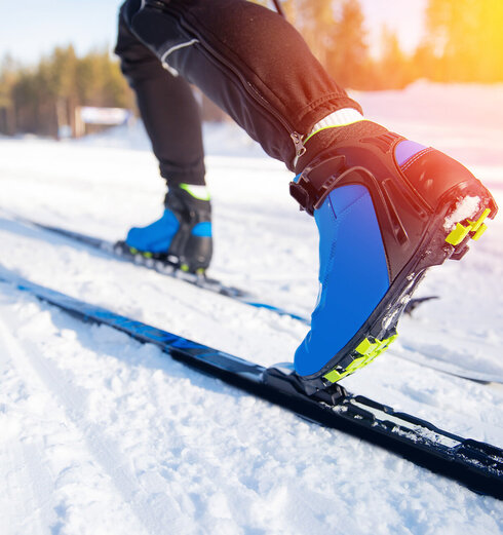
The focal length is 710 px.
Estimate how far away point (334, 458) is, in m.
0.678
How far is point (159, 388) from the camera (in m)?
0.748
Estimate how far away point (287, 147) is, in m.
0.722
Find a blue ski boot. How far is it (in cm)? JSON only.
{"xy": [379, 242], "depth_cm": 68.5}
